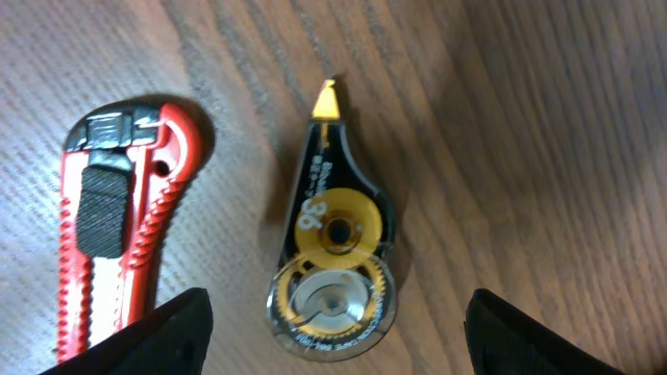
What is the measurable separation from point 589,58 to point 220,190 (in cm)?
13.8

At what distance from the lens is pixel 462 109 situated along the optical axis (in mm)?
119

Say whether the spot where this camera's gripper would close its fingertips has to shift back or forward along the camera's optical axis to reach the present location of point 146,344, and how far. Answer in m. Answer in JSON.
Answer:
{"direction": "back", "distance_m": 0.030}

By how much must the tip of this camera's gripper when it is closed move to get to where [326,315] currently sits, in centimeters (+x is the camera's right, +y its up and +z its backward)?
(-0.3, -1.1, -2.5)

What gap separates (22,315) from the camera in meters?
0.122

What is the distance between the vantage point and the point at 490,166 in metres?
0.126

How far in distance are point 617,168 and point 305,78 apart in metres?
0.126

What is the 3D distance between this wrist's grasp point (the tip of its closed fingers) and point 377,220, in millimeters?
33

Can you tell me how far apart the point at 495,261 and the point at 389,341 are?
0.181 ft

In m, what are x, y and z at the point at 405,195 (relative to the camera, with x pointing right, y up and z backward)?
(0.025, -0.003, -0.125)

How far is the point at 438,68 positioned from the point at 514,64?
0.027 metres

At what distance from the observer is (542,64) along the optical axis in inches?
4.63

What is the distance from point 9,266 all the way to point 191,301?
3.29 inches

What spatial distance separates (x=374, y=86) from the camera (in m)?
0.114

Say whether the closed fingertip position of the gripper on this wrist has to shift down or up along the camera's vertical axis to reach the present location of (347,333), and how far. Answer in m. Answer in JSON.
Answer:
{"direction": "down", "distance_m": 0.019}

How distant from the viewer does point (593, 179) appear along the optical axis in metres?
0.132

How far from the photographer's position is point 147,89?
106 millimetres

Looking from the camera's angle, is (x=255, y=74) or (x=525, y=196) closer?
(x=255, y=74)

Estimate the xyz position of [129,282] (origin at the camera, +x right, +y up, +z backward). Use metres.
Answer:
(-0.070, -0.032, -0.113)

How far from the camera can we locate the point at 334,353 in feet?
0.407

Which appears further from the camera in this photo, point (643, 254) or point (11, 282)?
point (643, 254)

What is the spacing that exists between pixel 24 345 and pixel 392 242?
142 millimetres

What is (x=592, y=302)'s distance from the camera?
14.9 cm

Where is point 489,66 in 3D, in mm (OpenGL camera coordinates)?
(52, 42, -116)
